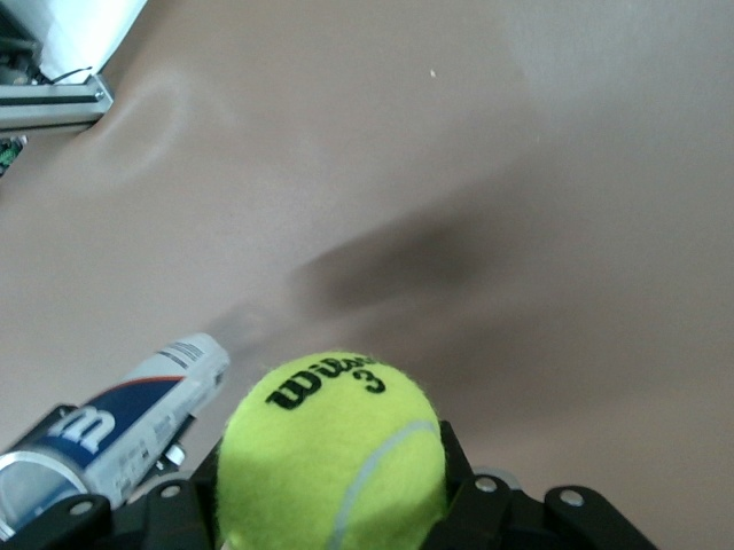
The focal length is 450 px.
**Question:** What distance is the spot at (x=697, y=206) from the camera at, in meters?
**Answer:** The spot at (x=697, y=206) sits about 0.364 m away.

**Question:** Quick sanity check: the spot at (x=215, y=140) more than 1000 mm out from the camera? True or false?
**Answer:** False.

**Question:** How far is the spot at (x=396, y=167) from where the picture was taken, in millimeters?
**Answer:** 447 mm.

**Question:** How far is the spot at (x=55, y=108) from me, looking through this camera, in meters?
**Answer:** The camera is 0.464 m from the spot at (x=55, y=108).

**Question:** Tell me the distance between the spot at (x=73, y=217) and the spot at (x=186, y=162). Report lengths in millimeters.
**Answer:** Estimated: 240 mm.

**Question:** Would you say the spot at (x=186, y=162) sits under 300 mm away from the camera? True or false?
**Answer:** False.

